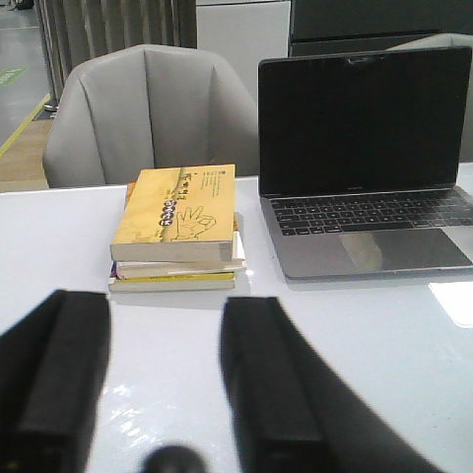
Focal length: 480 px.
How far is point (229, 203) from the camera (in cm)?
62.2
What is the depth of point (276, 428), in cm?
7.4
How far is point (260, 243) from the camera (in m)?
0.662
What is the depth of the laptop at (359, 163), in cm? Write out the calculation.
True span ≈ 29.8 cm
Opposite edges: (260, 170), (458, 158)
Apparent span = √((458 − 260)² + (170 − 158)²) = 198 px
Depth = focal length × true span / apparent span = 480 × 29.8 / 198 = 72.2 cm
